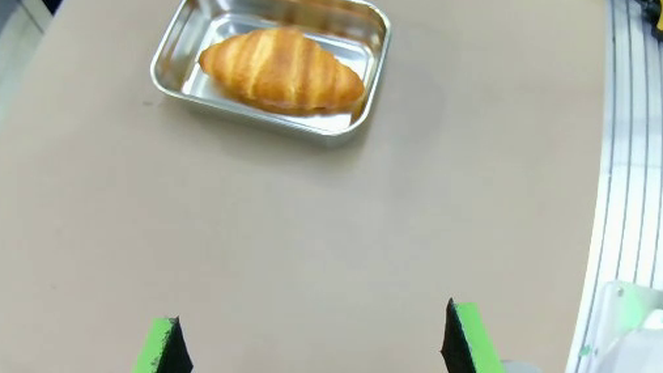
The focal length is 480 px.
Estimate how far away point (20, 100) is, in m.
0.442
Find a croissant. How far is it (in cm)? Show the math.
Pixel: (276, 71)
Endpoints: (205, 71), (352, 71)
Span in pixels = 352 - 205 = 147 px
Real span: about 12.9 cm
Distance from the camera = focal length * real span / span in pixels = 480 * 12.9 / 147 = 42.1 cm
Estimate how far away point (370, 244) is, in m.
0.386
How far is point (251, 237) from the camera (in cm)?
39.2
